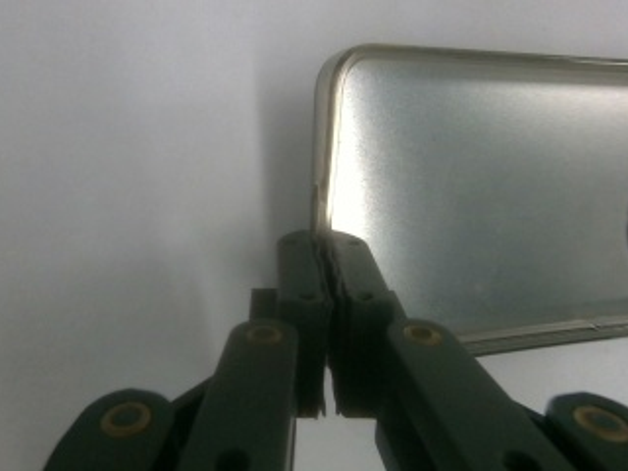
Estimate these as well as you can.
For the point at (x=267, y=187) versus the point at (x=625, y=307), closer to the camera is the point at (x=267, y=187).
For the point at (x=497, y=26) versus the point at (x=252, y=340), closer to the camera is the point at (x=252, y=340).
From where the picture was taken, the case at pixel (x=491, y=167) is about 4.5 inches away.
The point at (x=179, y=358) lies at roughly 4.9 inches from the camera.
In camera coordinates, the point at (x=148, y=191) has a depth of 4.4 inches.
